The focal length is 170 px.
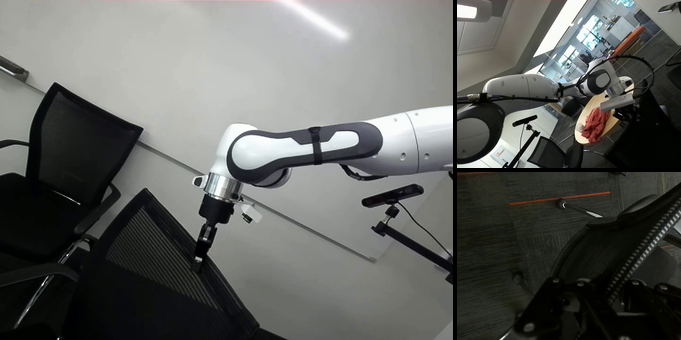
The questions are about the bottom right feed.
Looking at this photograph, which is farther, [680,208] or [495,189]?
[495,189]

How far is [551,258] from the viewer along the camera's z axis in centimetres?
107.5

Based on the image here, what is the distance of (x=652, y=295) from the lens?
10.0 centimetres

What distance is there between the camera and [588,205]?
3.514 feet

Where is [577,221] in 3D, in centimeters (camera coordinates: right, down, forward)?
(5.7, -21.6, 107.3)

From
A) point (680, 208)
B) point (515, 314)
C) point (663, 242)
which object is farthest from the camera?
point (663, 242)

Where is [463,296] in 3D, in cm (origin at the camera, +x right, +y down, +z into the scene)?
(-59.3, 22.8, 100.9)

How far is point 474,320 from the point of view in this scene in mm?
1040

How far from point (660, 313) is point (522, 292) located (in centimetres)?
105.9

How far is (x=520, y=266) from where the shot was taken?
3.432 ft

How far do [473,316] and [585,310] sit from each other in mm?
1141

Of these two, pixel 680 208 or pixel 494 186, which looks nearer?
pixel 680 208

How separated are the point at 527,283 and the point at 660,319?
104.2cm

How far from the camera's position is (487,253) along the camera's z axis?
39.40 inches

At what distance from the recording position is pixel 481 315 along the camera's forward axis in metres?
1.043

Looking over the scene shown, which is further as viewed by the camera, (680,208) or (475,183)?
(475,183)

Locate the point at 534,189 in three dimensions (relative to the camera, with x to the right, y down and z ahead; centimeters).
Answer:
(-19.4, -37.8, 99.7)

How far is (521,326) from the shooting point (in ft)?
0.280

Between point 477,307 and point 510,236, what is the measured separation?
45.7 centimetres

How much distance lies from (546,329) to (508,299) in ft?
3.488

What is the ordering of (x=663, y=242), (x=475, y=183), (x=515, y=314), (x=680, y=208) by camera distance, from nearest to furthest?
(x=680, y=208) → (x=475, y=183) → (x=515, y=314) → (x=663, y=242)

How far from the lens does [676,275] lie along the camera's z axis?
1.291 m

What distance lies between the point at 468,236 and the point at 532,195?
414mm
